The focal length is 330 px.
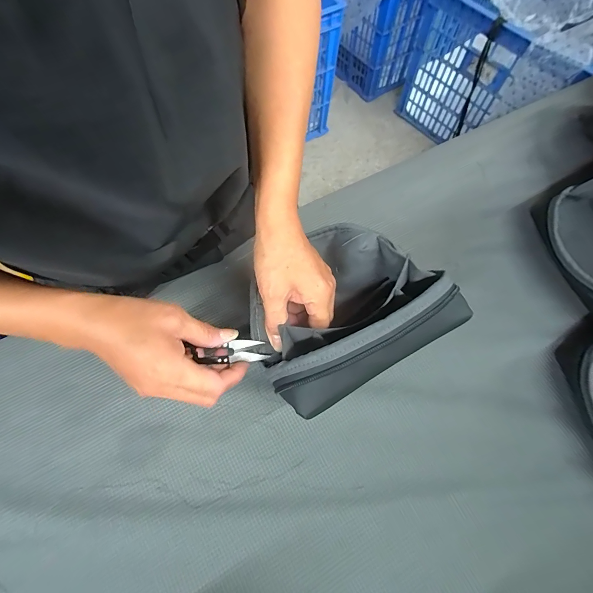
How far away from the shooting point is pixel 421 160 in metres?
0.463

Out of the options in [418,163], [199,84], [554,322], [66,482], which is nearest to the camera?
[199,84]

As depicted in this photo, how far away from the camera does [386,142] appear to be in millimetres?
1670

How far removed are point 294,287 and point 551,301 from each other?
31.6cm

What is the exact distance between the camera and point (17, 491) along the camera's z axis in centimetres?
29.1

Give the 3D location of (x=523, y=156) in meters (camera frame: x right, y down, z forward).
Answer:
(0.330, -0.203, 0.474)

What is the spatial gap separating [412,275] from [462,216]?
8.34 inches

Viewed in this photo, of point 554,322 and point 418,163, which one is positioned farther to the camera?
point 418,163

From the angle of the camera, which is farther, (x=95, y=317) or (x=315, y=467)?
(x=315, y=467)

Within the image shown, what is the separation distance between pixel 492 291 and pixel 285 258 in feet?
0.885

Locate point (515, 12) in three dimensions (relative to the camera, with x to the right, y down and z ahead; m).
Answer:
(1.010, -1.311, 1.505)

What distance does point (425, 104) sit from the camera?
1610 millimetres

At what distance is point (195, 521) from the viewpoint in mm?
285

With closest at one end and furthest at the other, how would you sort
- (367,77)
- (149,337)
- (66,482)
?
(149,337)
(66,482)
(367,77)

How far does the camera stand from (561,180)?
0.442 metres

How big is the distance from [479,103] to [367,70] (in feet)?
2.042

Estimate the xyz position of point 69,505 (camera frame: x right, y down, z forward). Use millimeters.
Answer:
(-200, 184, 287)

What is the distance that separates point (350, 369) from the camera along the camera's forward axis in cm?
22.3

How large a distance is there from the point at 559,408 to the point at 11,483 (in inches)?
20.56

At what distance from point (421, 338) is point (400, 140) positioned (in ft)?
5.612

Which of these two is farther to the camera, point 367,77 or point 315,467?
point 367,77

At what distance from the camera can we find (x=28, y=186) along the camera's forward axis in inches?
5.78

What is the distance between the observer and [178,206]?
199 mm
